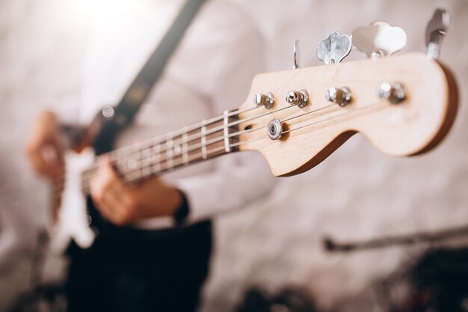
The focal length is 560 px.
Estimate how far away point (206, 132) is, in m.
0.602
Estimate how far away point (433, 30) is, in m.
0.447
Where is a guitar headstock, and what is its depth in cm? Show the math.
Pixel: (348, 109)
Opposite edges: (238, 126), (457, 91)
Span in the image = √((457 − 238)² + (126 − 91)²) = 222 px
True span ≈ 18.8 cm
Depth = focal length × true span ÷ span in the image = 560 × 18.8 ÷ 222 = 47.4 cm
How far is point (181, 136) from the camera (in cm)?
65.2
